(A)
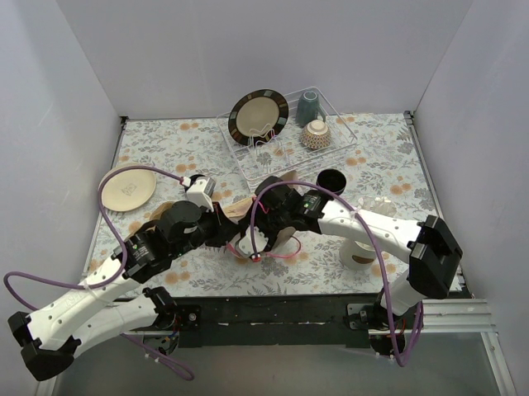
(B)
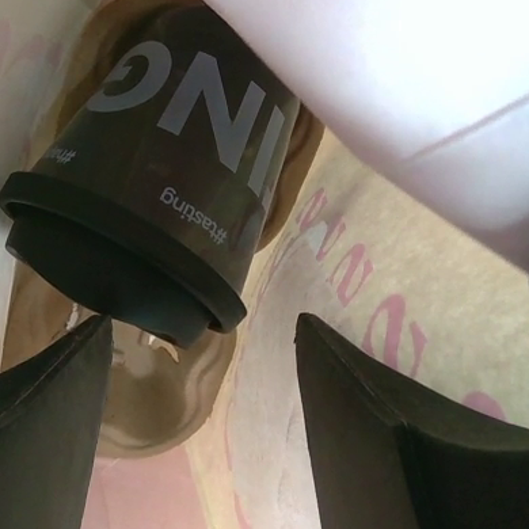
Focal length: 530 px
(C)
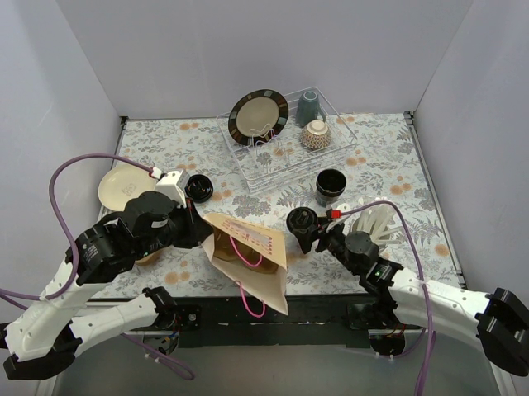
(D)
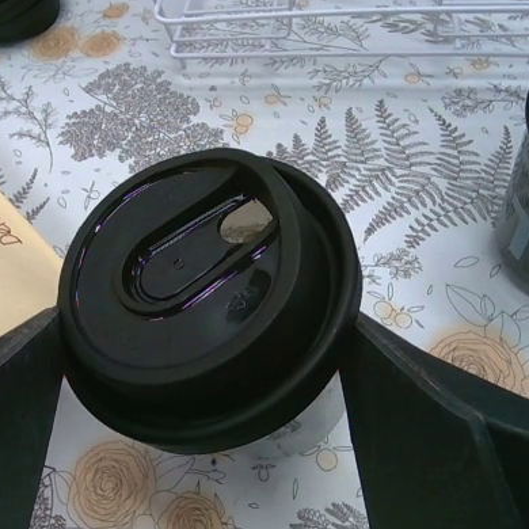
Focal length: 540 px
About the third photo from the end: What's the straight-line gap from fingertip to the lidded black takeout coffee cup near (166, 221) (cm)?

3.8 centimeters

